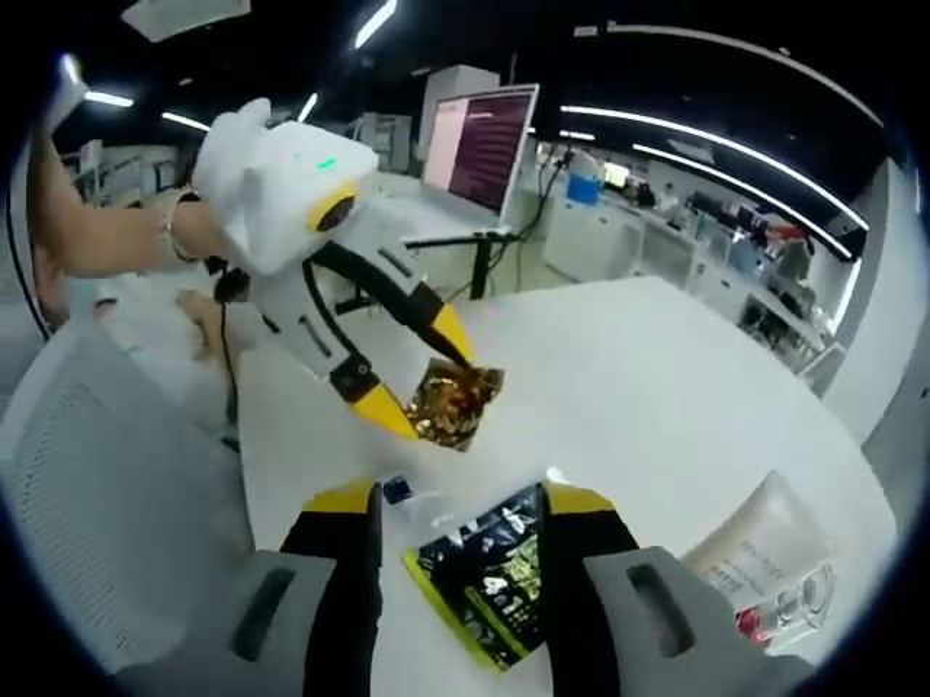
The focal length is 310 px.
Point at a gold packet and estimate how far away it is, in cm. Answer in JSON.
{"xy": [451, 400], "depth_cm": 20.1}
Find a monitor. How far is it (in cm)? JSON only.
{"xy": [480, 131], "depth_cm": 44.3}
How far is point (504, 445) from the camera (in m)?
0.290
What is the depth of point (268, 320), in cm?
14.2
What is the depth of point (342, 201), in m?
0.110
